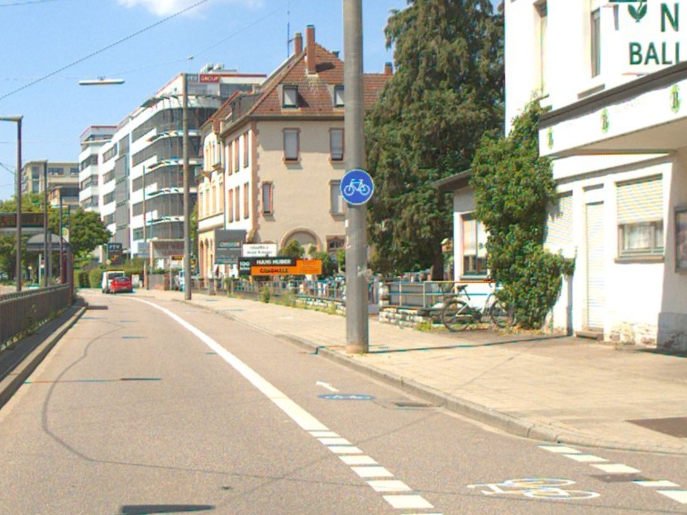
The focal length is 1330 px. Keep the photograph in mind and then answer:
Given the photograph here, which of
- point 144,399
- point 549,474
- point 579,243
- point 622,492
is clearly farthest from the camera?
point 579,243

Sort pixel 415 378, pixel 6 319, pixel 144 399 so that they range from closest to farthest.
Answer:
pixel 144 399 < pixel 415 378 < pixel 6 319

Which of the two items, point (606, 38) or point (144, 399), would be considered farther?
point (606, 38)

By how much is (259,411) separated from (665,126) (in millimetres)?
6676

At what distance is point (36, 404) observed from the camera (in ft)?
50.1

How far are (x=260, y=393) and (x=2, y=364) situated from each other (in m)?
4.94

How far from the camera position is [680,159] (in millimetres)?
21774

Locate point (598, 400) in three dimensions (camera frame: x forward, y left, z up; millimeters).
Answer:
(15182, -2777, -1505)

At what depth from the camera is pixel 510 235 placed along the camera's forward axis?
29445mm

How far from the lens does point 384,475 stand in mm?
9895

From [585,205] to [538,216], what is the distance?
248 centimetres

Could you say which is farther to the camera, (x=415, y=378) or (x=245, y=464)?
(x=415, y=378)

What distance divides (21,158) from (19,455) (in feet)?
64.4

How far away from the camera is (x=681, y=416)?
1371 centimetres

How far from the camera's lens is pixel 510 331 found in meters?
28.4

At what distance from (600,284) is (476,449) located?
47.9 feet

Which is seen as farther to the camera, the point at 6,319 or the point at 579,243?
the point at 579,243

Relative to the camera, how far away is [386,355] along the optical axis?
23620 mm

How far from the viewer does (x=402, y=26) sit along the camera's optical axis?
170ft

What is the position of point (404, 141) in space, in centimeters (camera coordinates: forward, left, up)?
(5059, -223, 412)

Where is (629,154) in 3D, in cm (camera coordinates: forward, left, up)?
(2185, -448, 156)

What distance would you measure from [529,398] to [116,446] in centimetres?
569

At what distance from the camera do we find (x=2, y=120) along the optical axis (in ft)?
96.0
